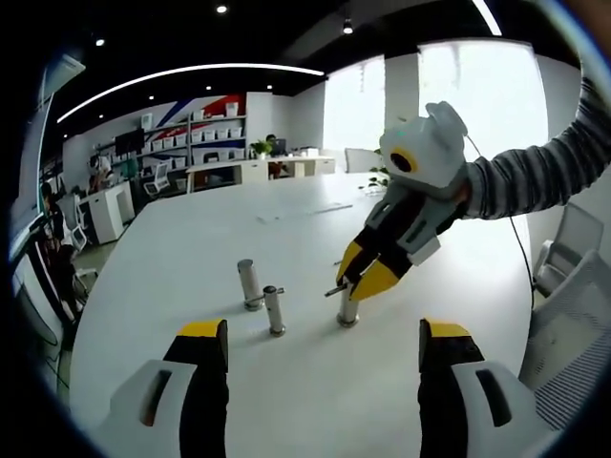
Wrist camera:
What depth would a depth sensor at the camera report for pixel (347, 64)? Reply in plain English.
9.9 feet.
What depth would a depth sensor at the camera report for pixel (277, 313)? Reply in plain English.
0.6 feet.
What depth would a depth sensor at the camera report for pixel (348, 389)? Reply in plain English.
0.5 feet.
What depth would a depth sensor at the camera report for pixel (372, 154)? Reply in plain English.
6.1 feet.
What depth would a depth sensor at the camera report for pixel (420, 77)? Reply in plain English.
6.3 feet.
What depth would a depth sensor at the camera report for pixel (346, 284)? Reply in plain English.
0.6 feet.
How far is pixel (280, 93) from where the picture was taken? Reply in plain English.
I'd estimate 15.6 feet.
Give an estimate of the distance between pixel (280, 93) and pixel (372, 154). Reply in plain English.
That's roughly 15.3 feet.
